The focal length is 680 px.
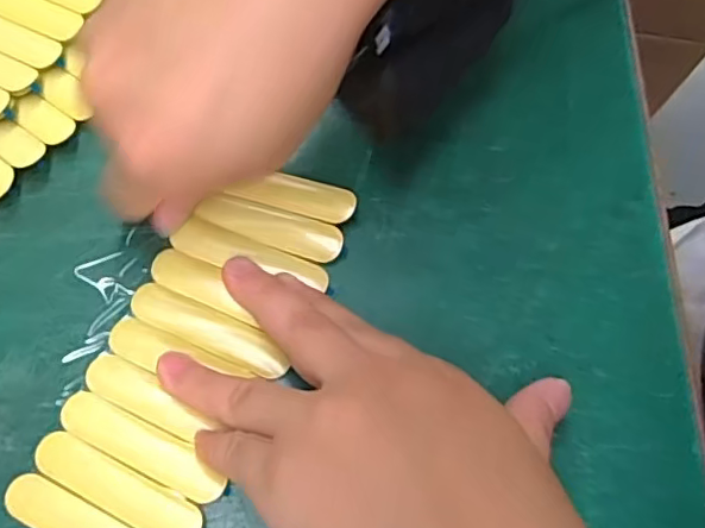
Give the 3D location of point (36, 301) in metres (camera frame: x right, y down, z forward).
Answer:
(-0.116, 0.014, 0.241)

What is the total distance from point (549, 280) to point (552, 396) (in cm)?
5.1

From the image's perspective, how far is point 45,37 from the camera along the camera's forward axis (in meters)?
0.273

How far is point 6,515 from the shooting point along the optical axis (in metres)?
0.213

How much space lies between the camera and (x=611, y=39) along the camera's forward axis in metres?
0.314

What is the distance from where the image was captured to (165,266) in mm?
251

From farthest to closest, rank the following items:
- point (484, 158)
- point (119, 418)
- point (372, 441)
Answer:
point (484, 158) > point (119, 418) > point (372, 441)

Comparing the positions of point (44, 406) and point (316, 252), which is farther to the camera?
point (316, 252)

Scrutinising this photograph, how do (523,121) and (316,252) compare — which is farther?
(523,121)

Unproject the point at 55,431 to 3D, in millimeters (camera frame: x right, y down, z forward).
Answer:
(-101, 57, 225)

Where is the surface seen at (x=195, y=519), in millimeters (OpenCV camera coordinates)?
(-50, 82, 214)

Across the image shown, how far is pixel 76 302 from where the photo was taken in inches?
9.54

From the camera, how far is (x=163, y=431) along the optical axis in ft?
0.744

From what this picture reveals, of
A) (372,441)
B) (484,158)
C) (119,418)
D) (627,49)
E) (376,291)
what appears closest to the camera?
(372,441)

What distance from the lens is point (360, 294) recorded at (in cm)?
25.5

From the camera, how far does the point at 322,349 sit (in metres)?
0.206

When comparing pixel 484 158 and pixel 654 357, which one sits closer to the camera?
pixel 654 357

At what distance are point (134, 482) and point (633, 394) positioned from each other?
0.175 meters

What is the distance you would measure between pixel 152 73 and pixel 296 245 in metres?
0.091

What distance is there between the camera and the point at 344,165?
0.888ft

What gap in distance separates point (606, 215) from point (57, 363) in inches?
8.47

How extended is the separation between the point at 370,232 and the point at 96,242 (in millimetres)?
104
